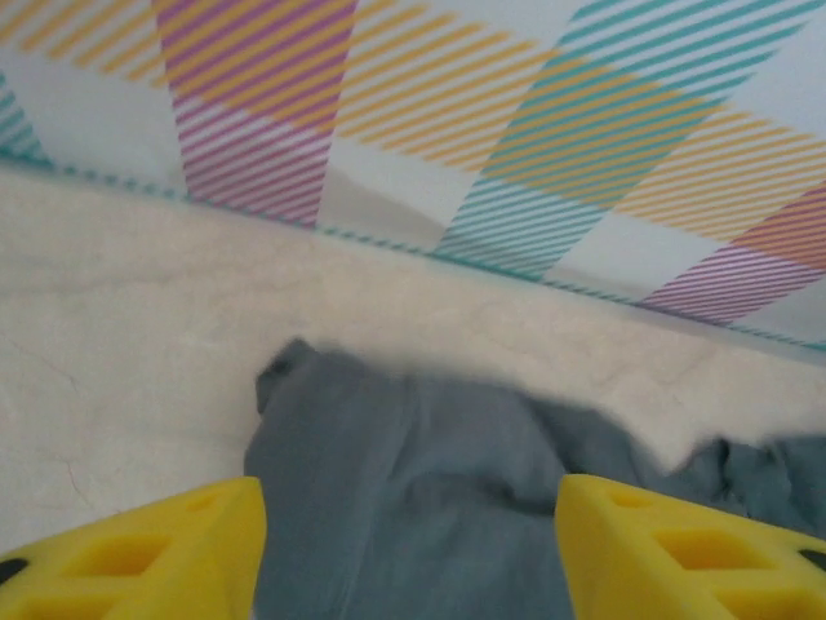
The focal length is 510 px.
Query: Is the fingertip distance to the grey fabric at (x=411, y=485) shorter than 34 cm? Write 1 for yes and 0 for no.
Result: 1
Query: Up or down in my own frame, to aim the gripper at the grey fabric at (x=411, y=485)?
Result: down
